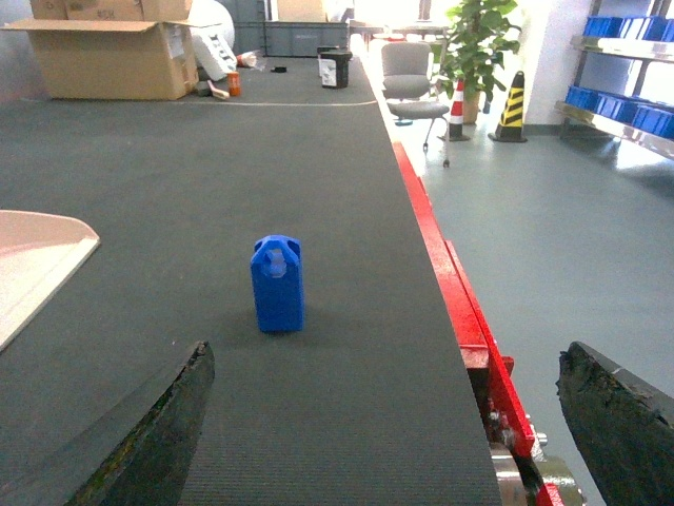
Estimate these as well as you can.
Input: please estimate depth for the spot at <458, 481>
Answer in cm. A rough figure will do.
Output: 30
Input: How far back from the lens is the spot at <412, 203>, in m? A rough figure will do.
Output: 0.72
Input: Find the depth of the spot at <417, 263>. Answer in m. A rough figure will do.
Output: 0.55
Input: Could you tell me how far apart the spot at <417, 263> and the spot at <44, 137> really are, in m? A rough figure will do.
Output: 1.04
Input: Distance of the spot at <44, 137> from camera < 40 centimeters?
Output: no
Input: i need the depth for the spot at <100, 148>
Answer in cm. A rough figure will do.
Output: 98
